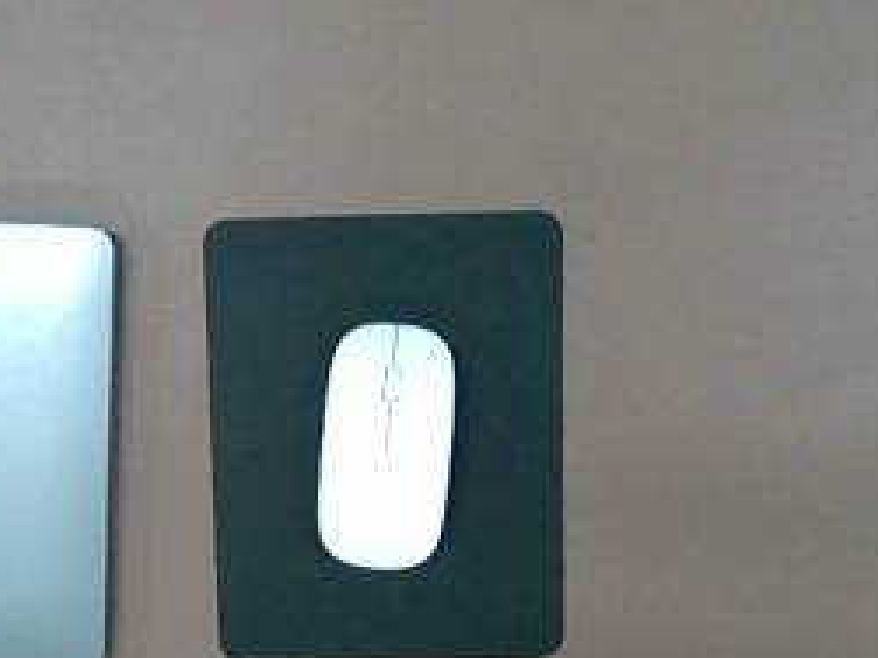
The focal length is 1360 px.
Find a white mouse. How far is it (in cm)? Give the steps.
Location: (386, 446)
Opposite edges: (375, 570), (398, 322)
Span in pixels = sqrt((398 - 375)^2 + (570 - 322)^2) = 249 px
Actual span ≈ 11.4 cm
Distance = focal length * actual span / span in pixels = 1360 * 11.4 / 249 = 62.3 cm
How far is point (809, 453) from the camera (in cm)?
63.2
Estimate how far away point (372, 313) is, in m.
0.626
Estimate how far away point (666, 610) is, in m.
0.645
